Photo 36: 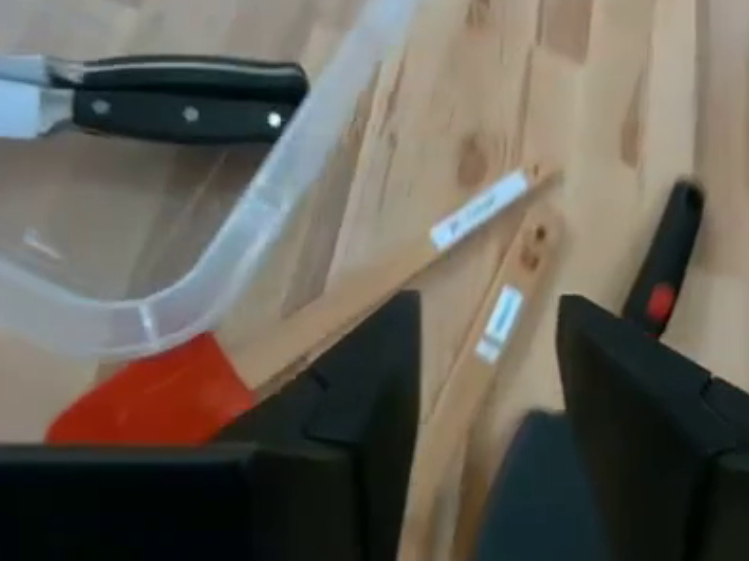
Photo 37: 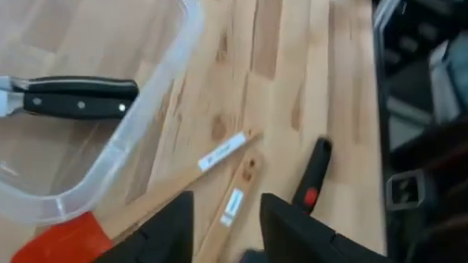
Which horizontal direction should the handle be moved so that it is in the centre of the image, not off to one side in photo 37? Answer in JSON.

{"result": "right"}

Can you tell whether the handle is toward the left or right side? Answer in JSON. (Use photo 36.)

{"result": "left"}

